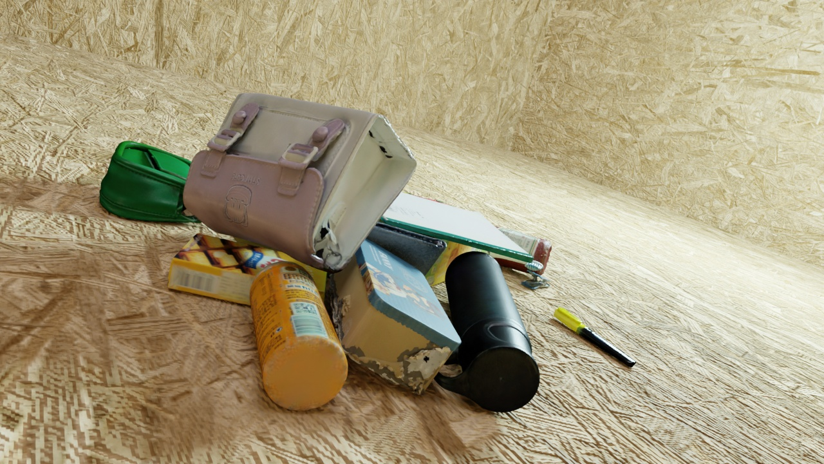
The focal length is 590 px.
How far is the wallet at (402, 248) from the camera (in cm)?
62.6
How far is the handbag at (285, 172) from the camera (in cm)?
56.7
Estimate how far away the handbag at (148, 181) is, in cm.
72.4
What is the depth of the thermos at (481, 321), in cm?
58.1
